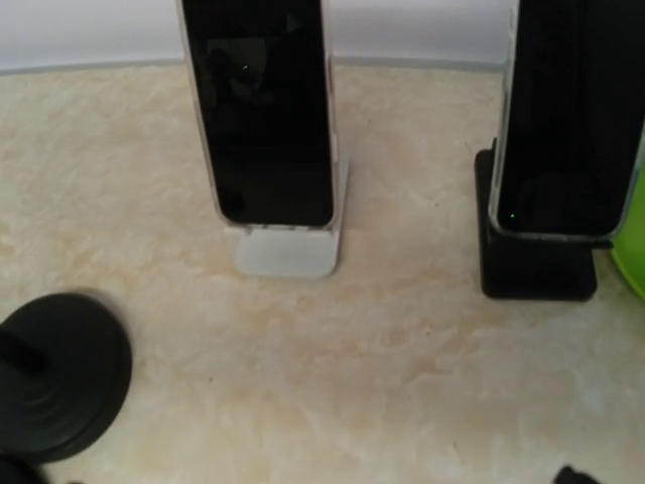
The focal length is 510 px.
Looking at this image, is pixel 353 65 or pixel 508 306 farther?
pixel 353 65

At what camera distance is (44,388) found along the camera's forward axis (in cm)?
28.1

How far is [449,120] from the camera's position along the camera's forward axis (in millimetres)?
382

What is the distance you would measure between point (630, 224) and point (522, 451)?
16.3cm

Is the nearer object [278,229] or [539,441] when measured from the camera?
[539,441]

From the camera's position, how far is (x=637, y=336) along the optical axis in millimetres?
271

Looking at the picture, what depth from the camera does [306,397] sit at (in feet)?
0.921

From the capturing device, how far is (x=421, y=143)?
372 millimetres

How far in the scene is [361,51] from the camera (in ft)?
1.487

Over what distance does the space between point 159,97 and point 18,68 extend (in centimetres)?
25.0

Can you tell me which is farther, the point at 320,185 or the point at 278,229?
the point at 278,229

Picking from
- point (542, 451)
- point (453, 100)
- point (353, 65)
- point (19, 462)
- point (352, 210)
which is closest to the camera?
point (542, 451)

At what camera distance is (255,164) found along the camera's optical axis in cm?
28.2

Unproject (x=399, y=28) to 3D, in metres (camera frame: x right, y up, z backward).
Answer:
(0.071, 0.186, -0.426)

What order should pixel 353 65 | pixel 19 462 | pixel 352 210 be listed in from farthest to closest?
pixel 353 65, pixel 352 210, pixel 19 462

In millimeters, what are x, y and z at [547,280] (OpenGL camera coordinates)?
(138, -23, -292)

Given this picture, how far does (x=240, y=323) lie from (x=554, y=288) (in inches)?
7.53

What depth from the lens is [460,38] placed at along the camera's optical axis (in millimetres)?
420

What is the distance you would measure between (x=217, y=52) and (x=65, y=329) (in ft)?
0.637

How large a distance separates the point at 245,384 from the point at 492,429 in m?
0.140

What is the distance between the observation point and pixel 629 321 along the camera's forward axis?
27.7 cm

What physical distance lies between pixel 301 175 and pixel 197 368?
13.0cm

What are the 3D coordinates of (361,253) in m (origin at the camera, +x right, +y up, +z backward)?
(0.028, -0.007, -0.328)
